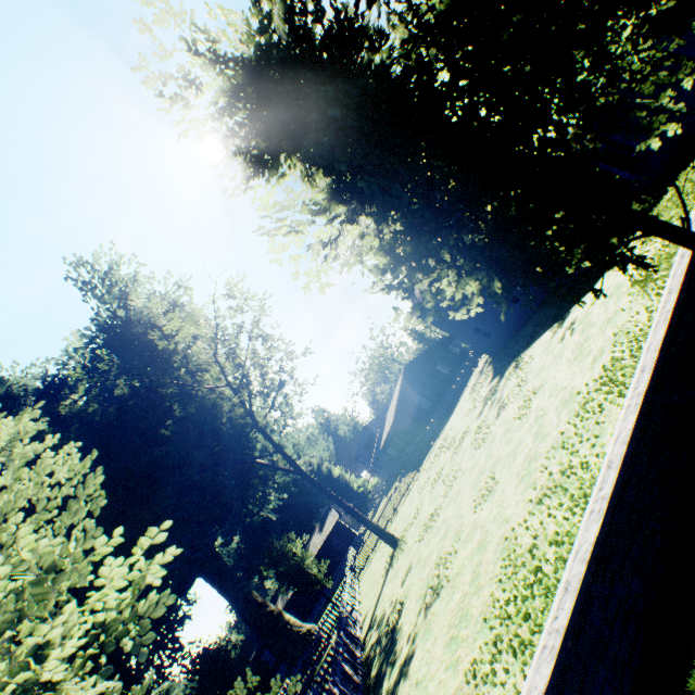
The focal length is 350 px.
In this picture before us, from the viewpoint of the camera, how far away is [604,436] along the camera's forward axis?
648 cm

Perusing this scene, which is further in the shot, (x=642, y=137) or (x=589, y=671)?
(x=642, y=137)

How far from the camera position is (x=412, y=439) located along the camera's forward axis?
44500mm

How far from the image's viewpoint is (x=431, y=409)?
3903 cm

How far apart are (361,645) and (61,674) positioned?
16.6 m

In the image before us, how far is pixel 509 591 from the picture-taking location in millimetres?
6461

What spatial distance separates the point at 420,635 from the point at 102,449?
55.5ft

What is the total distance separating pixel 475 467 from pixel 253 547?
179ft

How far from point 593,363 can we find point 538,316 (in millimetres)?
11890

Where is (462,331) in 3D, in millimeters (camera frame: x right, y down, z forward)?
(9334, -1283, 28312)

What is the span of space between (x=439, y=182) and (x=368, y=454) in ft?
229

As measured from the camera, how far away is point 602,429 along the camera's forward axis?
668 centimetres

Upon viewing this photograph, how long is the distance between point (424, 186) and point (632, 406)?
13.0 feet

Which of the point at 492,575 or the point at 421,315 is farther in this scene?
the point at 421,315

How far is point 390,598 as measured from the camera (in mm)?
14797

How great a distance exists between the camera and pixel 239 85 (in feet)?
13.0

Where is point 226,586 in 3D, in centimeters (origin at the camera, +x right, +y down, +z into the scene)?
(-1030, 2037, 2956)

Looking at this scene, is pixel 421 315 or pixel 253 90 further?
pixel 421 315

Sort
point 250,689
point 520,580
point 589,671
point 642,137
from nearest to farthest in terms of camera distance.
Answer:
point 589,671 < point 520,580 < point 642,137 < point 250,689

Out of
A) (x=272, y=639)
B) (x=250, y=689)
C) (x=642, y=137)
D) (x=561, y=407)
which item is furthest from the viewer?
(x=272, y=639)

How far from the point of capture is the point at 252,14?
3863 millimetres

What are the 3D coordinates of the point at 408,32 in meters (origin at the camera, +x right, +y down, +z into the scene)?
(0.77, -3.94, 4.34)

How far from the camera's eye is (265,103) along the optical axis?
13.1ft
